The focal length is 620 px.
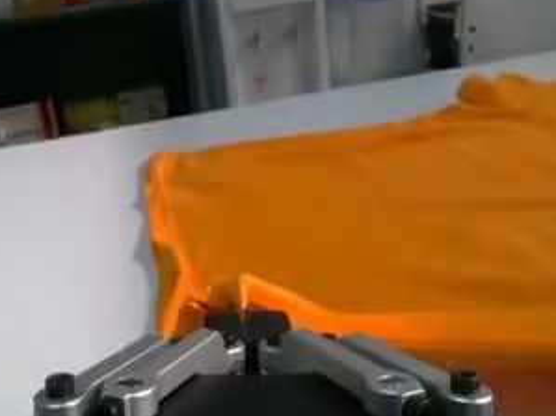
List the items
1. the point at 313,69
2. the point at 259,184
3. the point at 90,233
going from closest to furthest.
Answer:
the point at 90,233 < the point at 259,184 < the point at 313,69

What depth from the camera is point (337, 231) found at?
44.1 centimetres

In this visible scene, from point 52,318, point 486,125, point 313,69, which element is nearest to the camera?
point 52,318

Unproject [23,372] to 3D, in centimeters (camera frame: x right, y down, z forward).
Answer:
(-13.9, 9.0, 32.5)

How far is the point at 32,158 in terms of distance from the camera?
0.631 metres

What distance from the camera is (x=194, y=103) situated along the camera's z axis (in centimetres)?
185.5

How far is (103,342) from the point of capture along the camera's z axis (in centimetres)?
34.4

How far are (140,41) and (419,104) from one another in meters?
1.345

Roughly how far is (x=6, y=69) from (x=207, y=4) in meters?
0.658

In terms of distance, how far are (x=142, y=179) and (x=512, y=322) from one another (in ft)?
1.146

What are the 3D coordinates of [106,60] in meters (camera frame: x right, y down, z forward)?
(-0.527, -0.453, 1.817)

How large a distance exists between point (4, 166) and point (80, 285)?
0.289m

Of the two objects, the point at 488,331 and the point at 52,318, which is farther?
the point at 52,318

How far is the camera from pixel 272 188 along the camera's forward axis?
20.24 inches

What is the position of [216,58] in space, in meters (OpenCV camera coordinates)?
(-0.171, -0.409, 1.651)

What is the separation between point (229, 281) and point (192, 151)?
0.788 ft

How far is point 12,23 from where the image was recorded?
5.037 feet

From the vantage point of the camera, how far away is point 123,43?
1810 mm

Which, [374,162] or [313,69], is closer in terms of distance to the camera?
[374,162]

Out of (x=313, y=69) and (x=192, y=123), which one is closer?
(x=192, y=123)

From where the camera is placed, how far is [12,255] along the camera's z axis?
445 mm

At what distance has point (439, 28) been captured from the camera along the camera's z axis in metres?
1.967

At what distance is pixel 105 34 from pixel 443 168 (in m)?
1.507
